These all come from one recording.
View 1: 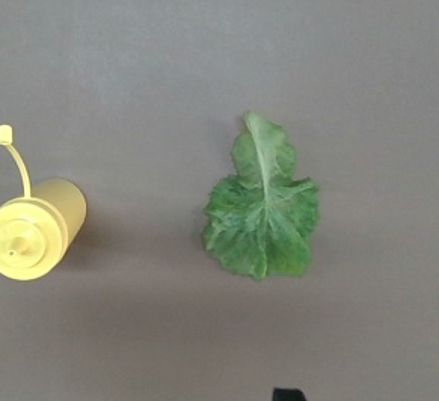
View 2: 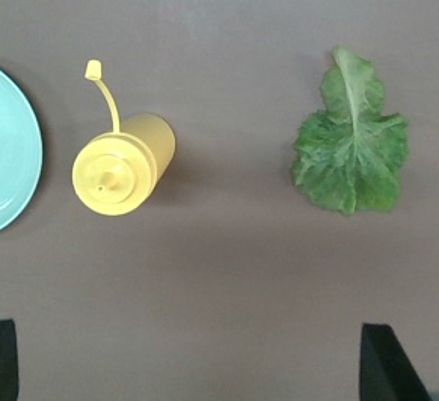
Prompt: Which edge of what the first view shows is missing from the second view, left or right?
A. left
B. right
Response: B

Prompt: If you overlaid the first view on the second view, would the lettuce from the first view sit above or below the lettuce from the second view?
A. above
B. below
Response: B

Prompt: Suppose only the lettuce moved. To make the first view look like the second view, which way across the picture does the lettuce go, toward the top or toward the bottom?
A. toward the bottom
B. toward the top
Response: B

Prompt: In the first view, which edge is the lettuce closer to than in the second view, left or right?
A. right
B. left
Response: B

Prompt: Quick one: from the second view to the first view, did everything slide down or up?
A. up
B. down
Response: B

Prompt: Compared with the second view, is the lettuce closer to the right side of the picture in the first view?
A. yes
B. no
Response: B

